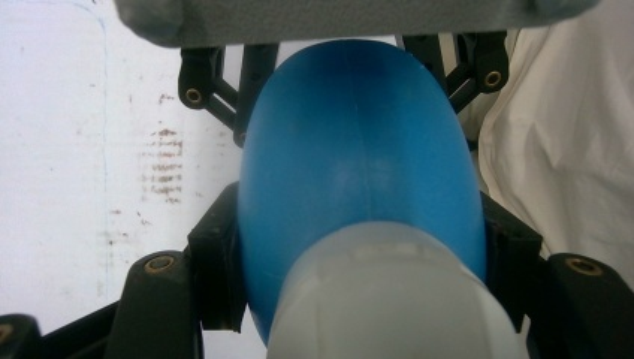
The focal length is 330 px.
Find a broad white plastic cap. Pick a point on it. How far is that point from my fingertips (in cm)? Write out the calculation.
Where the fingertips would meet: pixel (345, 201), depth ≈ 11.4 cm
Broad white plastic cap: pixel (383, 299), depth ≈ 5.2 cm
Ahead = object depth - fingertip depth = 5.2 - 11.4 = -6.2 cm
Right of the fingertips ≈ 0.1 cm
Down from the fingertips ≈ 1.2 cm
Straight-line distance = sqrt(ahead^2 + right^2 + down^2) = sqrt((-6.2)^2 + 0.1^2 + 1.2^2) = 6.3 cm
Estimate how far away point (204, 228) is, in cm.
7.6
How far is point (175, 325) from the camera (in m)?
0.06
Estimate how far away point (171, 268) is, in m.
0.07
